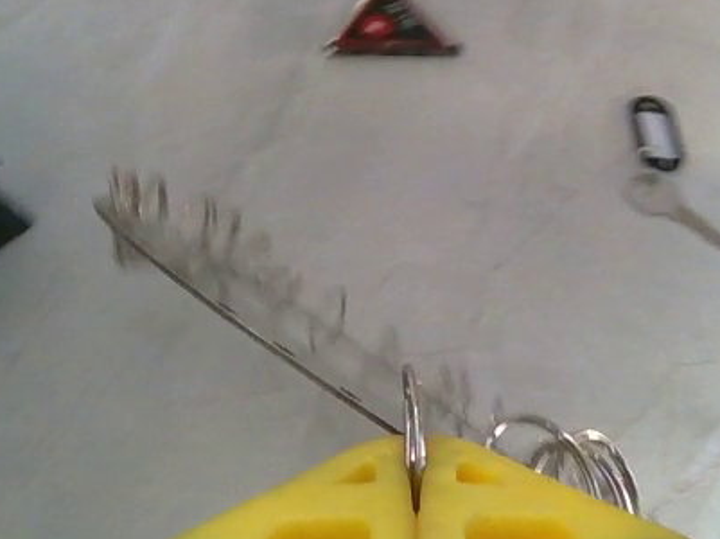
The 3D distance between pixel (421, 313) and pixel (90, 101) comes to 18.4 centimeters.
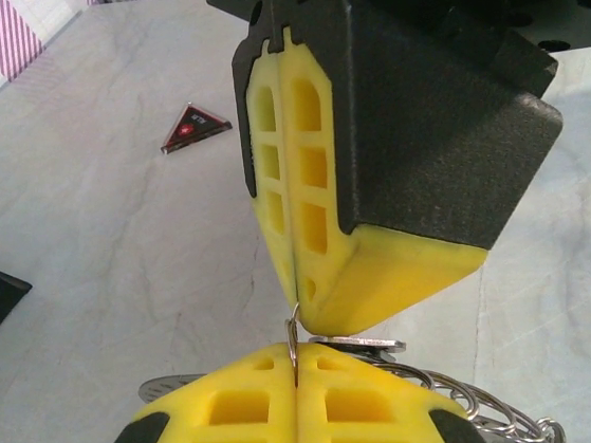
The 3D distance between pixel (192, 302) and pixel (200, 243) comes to 5.0 centimeters.
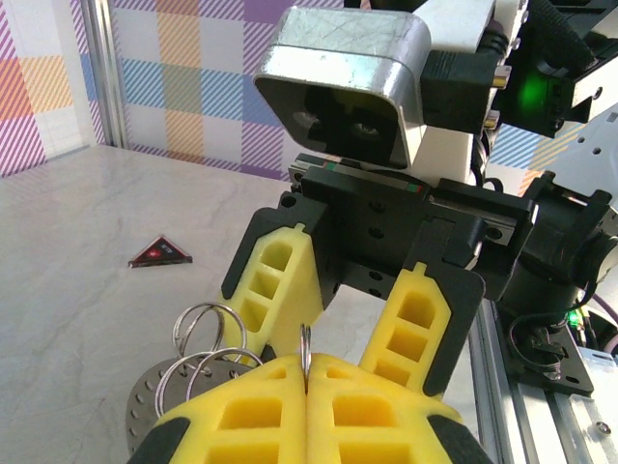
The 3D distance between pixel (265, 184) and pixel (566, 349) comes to 49.2 centimeters.
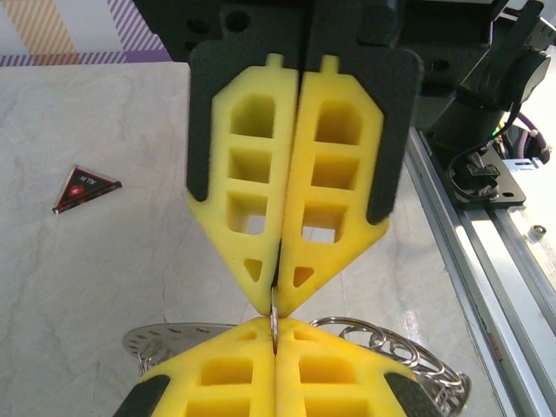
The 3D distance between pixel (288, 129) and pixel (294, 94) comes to 0.8 centimeters.
